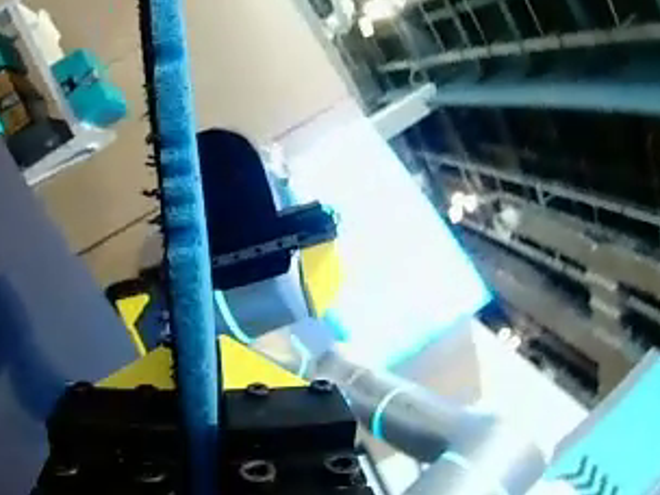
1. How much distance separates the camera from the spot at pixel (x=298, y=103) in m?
The spot at pixel (x=298, y=103) is at a depth of 2.30 m.
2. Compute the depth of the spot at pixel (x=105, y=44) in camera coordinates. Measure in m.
The spot at pixel (x=105, y=44) sits 2.01 m from the camera.
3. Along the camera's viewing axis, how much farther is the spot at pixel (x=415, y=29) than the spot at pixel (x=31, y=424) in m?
The depth of the spot at pixel (x=415, y=29) exceeds that of the spot at pixel (x=31, y=424) by 5.02 m.
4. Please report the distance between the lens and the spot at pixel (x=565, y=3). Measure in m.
From the viewpoint of this photo, the spot at pixel (x=565, y=3) is 3.56 m away.
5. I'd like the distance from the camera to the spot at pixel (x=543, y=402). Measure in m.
Seen from the camera, the spot at pixel (x=543, y=402) lies at a depth of 3.05 m.
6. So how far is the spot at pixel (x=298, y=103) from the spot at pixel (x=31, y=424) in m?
The spot at pixel (x=298, y=103) and the spot at pixel (x=31, y=424) are 2.08 m apart.
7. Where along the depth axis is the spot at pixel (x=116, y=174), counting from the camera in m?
Relative to the camera, the spot at pixel (x=116, y=174) sits at a depth of 2.15 m.
